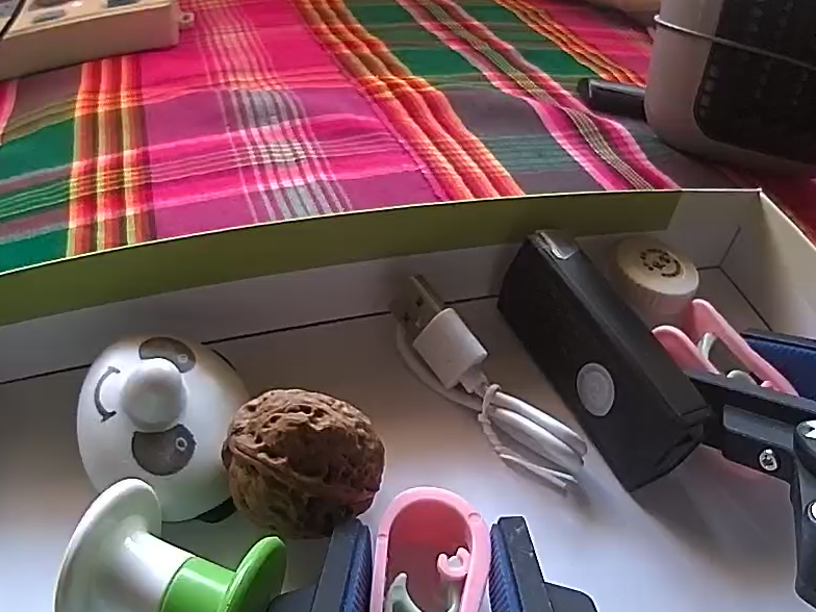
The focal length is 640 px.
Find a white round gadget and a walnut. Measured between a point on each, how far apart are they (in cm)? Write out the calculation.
White round gadget: at (655, 280), depth ≈ 16.9 cm
Walnut: at (302, 458), depth ≈ 11.3 cm
Difference in the image plane ≈ 9.5 cm
Depth difference = 16.9 − 11.3 = 5.6 cm
Total distance = √(difference in the image plane² + depth difference²) = √(9.5² + 5.6²) = 11.0 cm
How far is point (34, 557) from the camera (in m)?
0.115
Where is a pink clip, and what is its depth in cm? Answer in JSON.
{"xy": [429, 538], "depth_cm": 11.6}
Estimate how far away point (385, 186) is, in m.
0.215
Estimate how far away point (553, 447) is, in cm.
13.9
